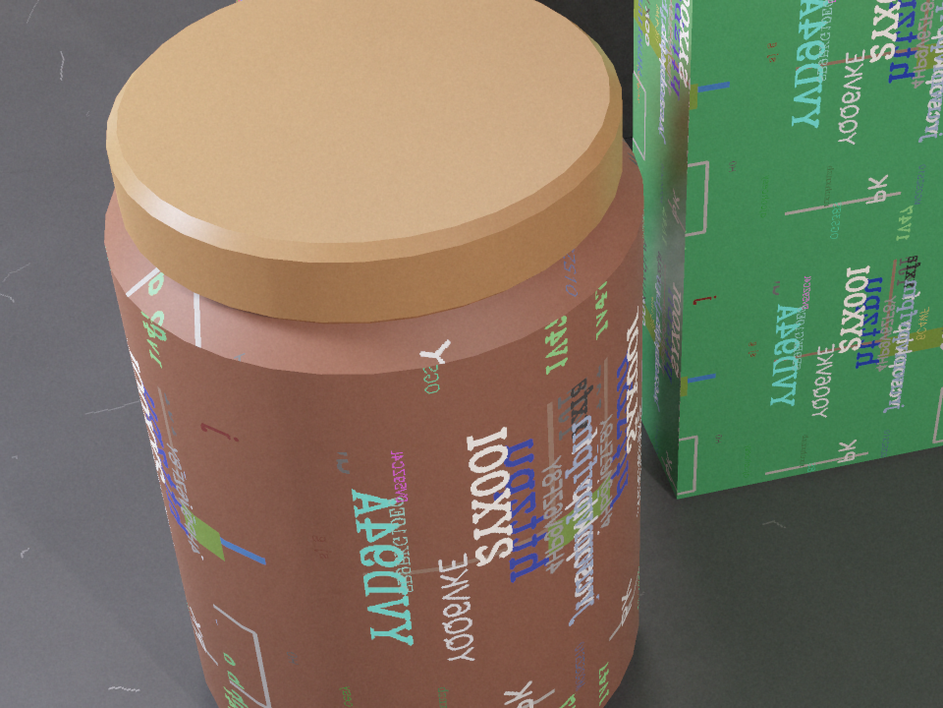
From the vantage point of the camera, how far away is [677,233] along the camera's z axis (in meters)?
0.352

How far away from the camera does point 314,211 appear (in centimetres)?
26.2

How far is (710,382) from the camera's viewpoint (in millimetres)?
373

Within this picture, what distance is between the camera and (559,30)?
0.976 ft

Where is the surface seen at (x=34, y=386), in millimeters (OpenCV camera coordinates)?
(-105, 8, 434)

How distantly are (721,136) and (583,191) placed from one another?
0.235 ft

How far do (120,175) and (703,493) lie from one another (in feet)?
0.552

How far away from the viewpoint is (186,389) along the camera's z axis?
0.923 ft

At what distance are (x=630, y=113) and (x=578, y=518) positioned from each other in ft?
0.706

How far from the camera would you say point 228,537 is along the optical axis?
0.984 feet

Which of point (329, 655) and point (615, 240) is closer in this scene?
point (615, 240)

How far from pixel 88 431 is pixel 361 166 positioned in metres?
0.173

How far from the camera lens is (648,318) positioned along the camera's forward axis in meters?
0.388

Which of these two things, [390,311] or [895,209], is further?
[895,209]

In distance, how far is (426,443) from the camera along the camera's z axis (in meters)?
0.275

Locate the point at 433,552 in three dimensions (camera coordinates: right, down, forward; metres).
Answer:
(-0.006, 0.032, 0.291)

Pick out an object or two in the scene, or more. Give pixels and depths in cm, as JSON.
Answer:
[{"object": "jar", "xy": [389, 348], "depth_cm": 26.5}]

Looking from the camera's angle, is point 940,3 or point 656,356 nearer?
point 940,3
